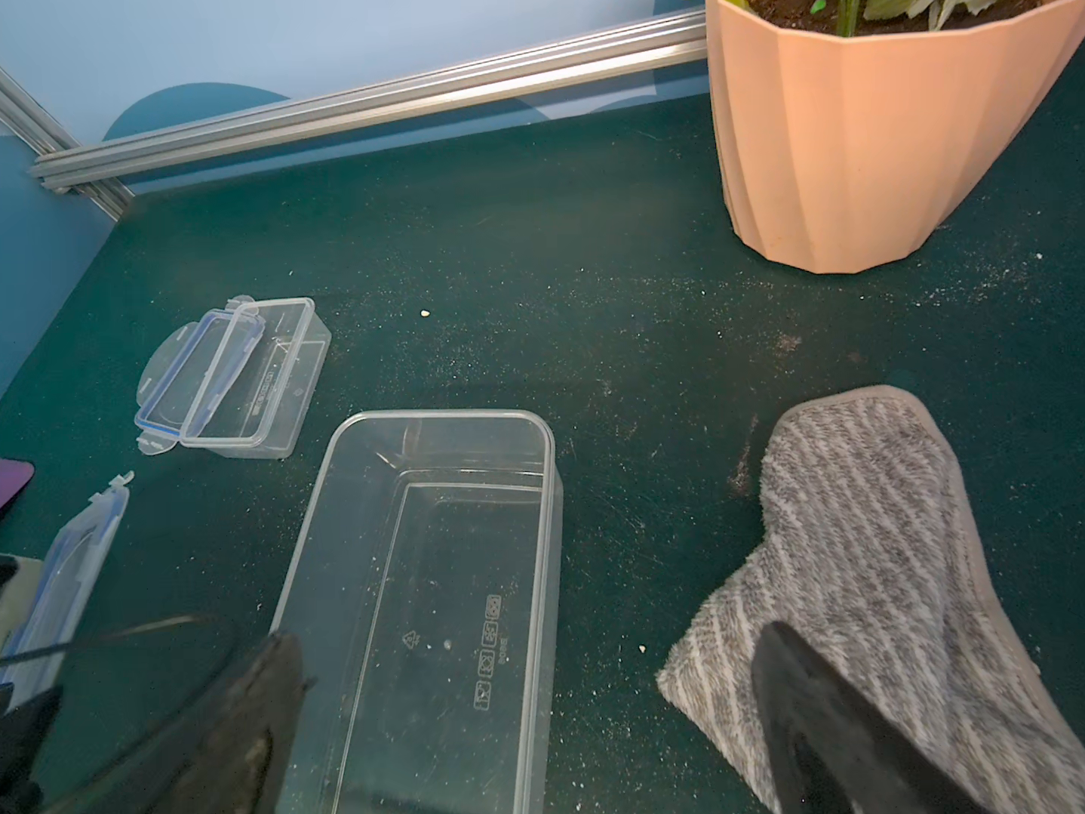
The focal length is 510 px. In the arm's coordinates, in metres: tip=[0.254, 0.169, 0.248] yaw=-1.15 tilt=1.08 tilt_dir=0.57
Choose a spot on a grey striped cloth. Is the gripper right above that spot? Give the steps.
Grey striped cloth: at (882, 534)
Where the gripper would land: (636, 720)
Offset right in the image ≈ 0.140 m
Offset up in the image ≈ 0.076 m
Image right, in the arm's axes = (cos(yaw), sin(yaw)) = (cos(-1.15), sin(-1.15)) = (0.408, -0.913)
Image up, in the arm's axes = (-sin(yaw), cos(yaw)) = (0.913, 0.408)
Move = offset right · image right + offset up · image up = 0.140 · (0.408, -0.913) + 0.076 · (0.913, 0.408) = (0.127, -0.097) m
New position = tip + move = (0.254, 0.169) + (0.127, -0.097) = (0.381, 0.072) m
Distance to move = √(0.127² + (-0.097)²) = 0.160 m
Lined up (within 0.02 m)? 0.160 ≥ 0.02, so no
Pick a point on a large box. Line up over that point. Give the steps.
Large box: at (436, 612)
Where the gripper would land: (636, 720)
Offset right in the image ≈ -0.125 m
Offset up in the image ≈ 0.057 m
Image right, in the arm's axes = (cos(yaw), sin(yaw)) = (cos(-1.15), sin(-1.15)) = (0.408, -0.913)
Image up, in the arm's axes = (-sin(yaw), cos(yaw)) = (0.913, 0.408)
Move = offset right · image right + offset up · image up = -0.125 · (0.408, -0.913) + 0.057 · (0.913, 0.408) = (0.001, 0.137) m
New position = tip + move = (0.254, 0.169) + (0.001, 0.137) = (0.255, 0.306) m
Distance to move = √(0.001² + 0.137²) = 0.137 m
Already lined up (within 0.02 m)? 0.137 ≥ 0.02, so no
